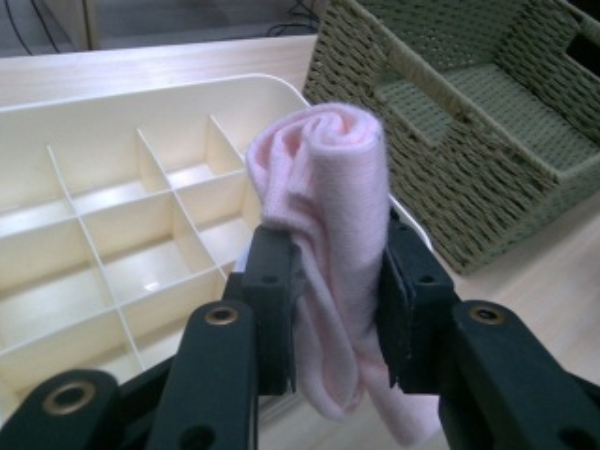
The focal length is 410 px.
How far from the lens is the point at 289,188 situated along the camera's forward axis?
89 mm

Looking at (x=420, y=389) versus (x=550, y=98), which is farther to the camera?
(x=550, y=98)

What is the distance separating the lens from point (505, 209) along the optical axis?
0.30 meters

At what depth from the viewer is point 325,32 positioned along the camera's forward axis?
1.291ft

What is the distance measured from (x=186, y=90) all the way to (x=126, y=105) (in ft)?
0.14

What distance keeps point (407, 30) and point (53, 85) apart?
0.38 meters

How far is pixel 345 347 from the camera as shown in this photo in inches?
3.71

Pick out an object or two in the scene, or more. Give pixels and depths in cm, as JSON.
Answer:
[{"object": "rolled pink sock", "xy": [336, 225], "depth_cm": 8.4}, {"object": "cream divided box", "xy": [36, 261], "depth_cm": 23.6}]

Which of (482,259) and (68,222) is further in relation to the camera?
(482,259)

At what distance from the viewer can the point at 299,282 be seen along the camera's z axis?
0.09 meters

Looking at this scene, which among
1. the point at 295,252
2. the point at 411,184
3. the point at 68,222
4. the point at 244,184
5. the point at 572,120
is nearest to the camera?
the point at 295,252

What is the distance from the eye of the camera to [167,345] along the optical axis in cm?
24.4

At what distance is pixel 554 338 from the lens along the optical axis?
334mm

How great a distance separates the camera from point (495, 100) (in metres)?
0.57

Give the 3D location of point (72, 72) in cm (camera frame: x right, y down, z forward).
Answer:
(-21.4, -14.3, 37.5)

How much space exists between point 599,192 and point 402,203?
294mm

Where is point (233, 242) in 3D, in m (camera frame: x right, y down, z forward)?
(-0.050, 0.013, 0.303)

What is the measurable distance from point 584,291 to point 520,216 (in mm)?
156
